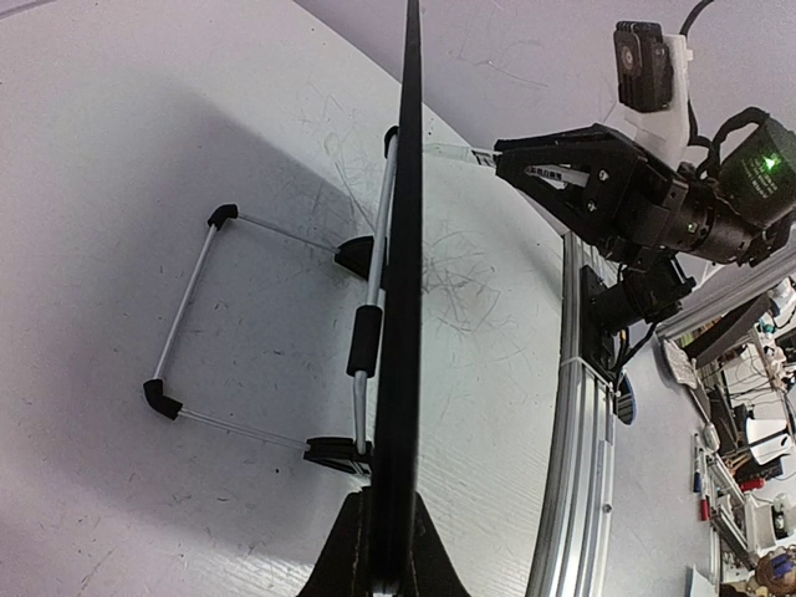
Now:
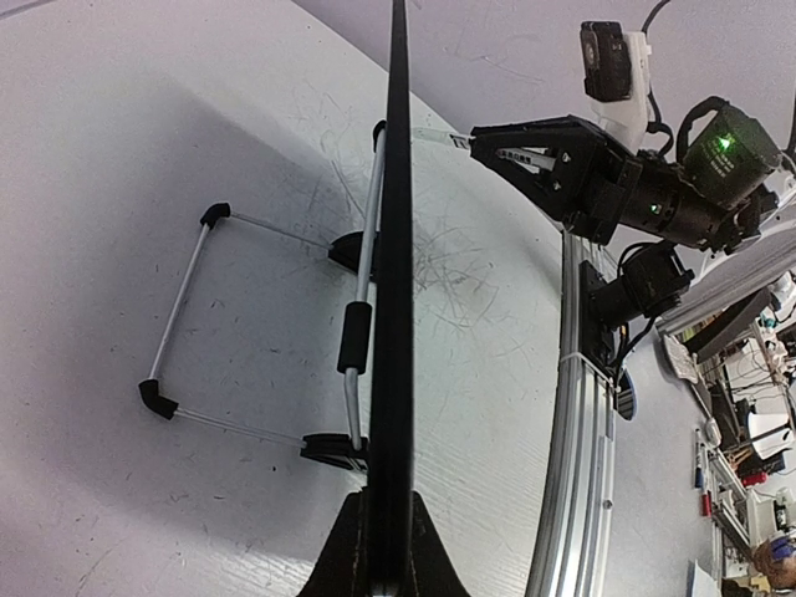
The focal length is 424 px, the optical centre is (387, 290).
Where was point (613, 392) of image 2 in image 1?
[613, 397]
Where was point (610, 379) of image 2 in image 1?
[610, 384]
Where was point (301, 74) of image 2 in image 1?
[305, 76]
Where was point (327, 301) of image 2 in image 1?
[331, 304]
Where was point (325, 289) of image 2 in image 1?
[328, 291]
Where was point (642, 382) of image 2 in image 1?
[641, 387]
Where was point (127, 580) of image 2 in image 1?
[129, 581]
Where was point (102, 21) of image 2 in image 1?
[107, 20]
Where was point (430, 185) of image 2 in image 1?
[433, 189]
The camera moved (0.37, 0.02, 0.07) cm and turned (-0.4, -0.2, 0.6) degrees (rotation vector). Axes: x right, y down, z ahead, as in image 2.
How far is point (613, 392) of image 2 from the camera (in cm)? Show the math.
In image 1: (613, 397)
Lens distortion: too large to triangulate
Depth by eye ≈ 48.5 cm
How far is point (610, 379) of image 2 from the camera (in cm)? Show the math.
In image 1: (610, 384)
Lens distortion: too large to triangulate
Depth by eye ≈ 48.6 cm
